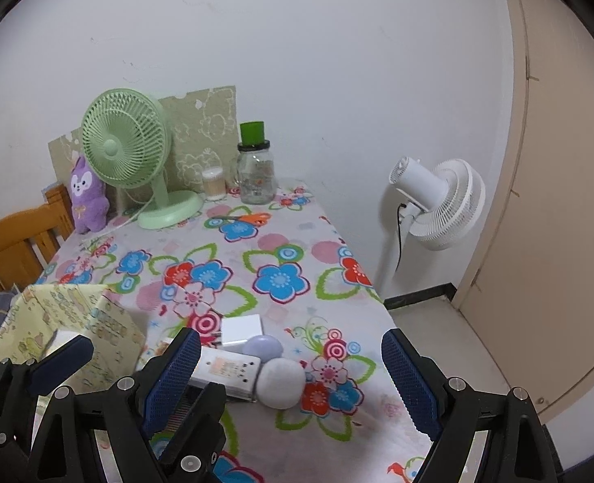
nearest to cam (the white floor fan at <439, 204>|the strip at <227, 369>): the strip
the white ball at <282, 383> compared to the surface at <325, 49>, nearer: the white ball at <282, 383>
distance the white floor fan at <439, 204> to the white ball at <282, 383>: 612 mm
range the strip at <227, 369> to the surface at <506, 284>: 1191 mm
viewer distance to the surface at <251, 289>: 341 mm
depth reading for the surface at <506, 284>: 832 mm
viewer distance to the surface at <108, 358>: 179 mm
